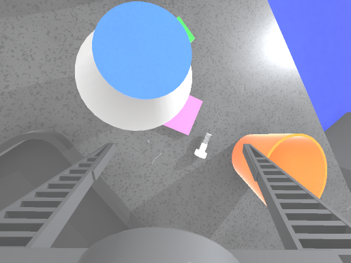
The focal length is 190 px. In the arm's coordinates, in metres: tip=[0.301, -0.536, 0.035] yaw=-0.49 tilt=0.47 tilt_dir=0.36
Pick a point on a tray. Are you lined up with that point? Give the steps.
Tray: at (36, 170)
Going straight down, the gripper lands at: (159, 129)
Gap right in the image ≈ -0.124 m
Gap up in the image ≈ -0.038 m
Image right, in the arm's axes = (cos(yaw), sin(yaw)) = (cos(-0.49), sin(-0.49)) = (0.882, -0.471)
Image up, in the arm's axes = (-sin(yaw), cos(yaw)) = (0.471, 0.882)
Move = gap right × image right + gap up × image up = -0.124 × (0.882, -0.471) + (-0.038) × (0.471, 0.882) = (-0.127, 0.025) m
Target = tip + move = (0.301, -0.536) + (-0.127, 0.025) = (0.174, -0.511) m
Distance to move = √((-0.127)² + 0.025²) = 0.129 m
Lined up (within 0.02 m)? 0.129 ≥ 0.02, so no
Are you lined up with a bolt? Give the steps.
Bolt: at (203, 147)
Going straight down, the gripper lands at: (159, 129)
Gap right in the image ≈ 0.054 m
Gap up in the image ≈ -0.025 m
Image right, in the arm's axes = (cos(yaw), sin(yaw)) = (cos(-0.49), sin(-0.49)) = (0.882, -0.471)
Image up, in the arm's axes = (-sin(yaw), cos(yaw)) = (0.471, 0.882)
Move = gap right × image right + gap up × image up = 0.054 × (0.882, -0.471) + (-0.025) × (0.471, 0.882) = (0.036, -0.047) m
Target = tip + move = (0.301, -0.536) + (0.036, -0.047) = (0.337, -0.583) m
Distance to move = √(0.036² + (-0.047)²) = 0.059 m
Lined up (within 0.02 m)? 0.059 ≥ 0.02, so no
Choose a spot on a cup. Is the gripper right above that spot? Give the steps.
Cup: at (288, 156)
Going straight down, the gripper lands at: (159, 129)
Gap right in the image ≈ 0.166 m
Gap up in the image ≈ -0.039 m
Image right, in the arm's axes = (cos(yaw), sin(yaw)) = (cos(-0.49), sin(-0.49)) = (0.882, -0.471)
Image up, in the arm's axes = (-sin(yaw), cos(yaw)) = (0.471, 0.882)
Move = gap right × image right + gap up × image up = 0.166 × (0.882, -0.471) + (-0.039) × (0.471, 0.882) = (0.128, -0.113) m
Target = tip + move = (0.301, -0.536) + (0.128, -0.113) = (0.429, -0.649) m
Distance to move = √(0.128² + (-0.113)²) = 0.171 m
Lined up (within 0.02 m)? 0.171 ≥ 0.02, so no
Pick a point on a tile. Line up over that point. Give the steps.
Tile: at (185, 116)
Going straight down, the gripper lands at: (159, 129)
Gap right in the image ≈ 0.032 m
Gap up in the image ≈ 0.016 m
Image right, in the arm's axes = (cos(yaw), sin(yaw)) = (cos(-0.49), sin(-0.49)) = (0.882, -0.471)
Image up, in the arm's axes = (-sin(yaw), cos(yaw)) = (0.471, 0.882)
Move = gap right × image right + gap up × image up = 0.032 × (0.882, -0.471) + 0.016 × (0.471, 0.882) = (0.036, -0.001) m
Target = tip + move = (0.301, -0.536) + (0.036, -0.001) = (0.337, -0.537) m
Distance to move = √(0.036² + (-0.001)²) = 0.036 m
Lined up already (within 0.02 m)? 0.036 ≥ 0.02, so no
